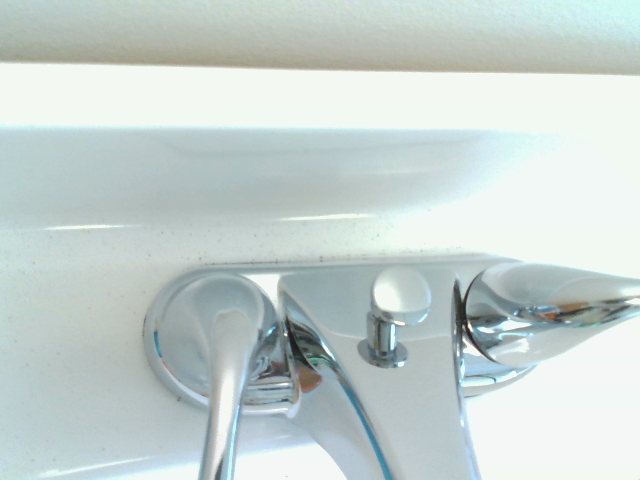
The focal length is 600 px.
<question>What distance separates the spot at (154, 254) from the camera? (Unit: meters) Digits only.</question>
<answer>0.202</answer>
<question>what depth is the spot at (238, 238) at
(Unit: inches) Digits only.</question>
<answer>8.3</answer>
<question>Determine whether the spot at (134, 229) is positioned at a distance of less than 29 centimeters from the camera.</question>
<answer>yes</answer>
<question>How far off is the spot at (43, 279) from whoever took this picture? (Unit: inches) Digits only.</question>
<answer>7.6</answer>
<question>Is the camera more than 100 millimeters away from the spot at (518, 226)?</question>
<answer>yes</answer>
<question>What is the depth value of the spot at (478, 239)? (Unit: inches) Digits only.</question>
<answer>9.3</answer>
